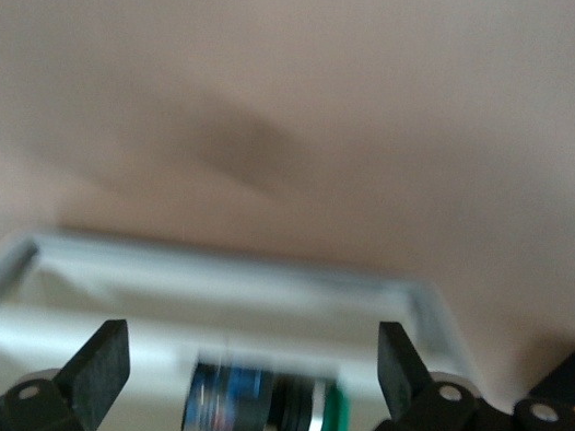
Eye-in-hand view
The along-axis distance from the fingertips to the drawer @ (x=201, y=289) works out to 11.1 centimetres.
Laterally, the drawer @ (x=201, y=289) lies away from the gripper tips by 4.1 centimetres to the left.
